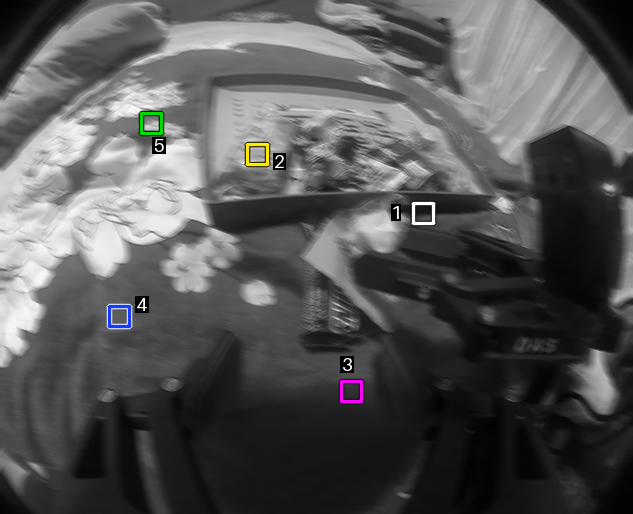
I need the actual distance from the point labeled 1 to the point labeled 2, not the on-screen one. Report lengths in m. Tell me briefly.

Just about 0.143 m.

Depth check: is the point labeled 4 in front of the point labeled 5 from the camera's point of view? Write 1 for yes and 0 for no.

1

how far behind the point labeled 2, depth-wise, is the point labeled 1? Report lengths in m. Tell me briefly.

Roughly 0.040 m.

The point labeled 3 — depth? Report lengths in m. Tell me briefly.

About 0.124 m.

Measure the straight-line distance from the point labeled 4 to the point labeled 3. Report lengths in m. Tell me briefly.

approx 0.136 m

